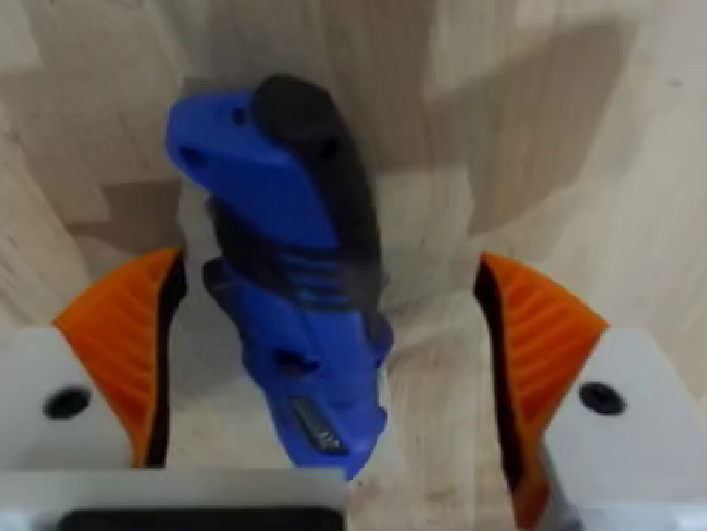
- What's farther from the viewpoint: the spot at pixel (557, 389) or the screwdriver @ (283, 263)?
- The screwdriver @ (283, 263).
- Is the spot at pixel (239, 104) farther from the camera than the spot at pixel (624, 144)? Write 1 for yes and 0 for no.
- 0
- distance camera the spot at pixel (368, 84)
Use cm. No need to be exact.
- 16 centimeters.
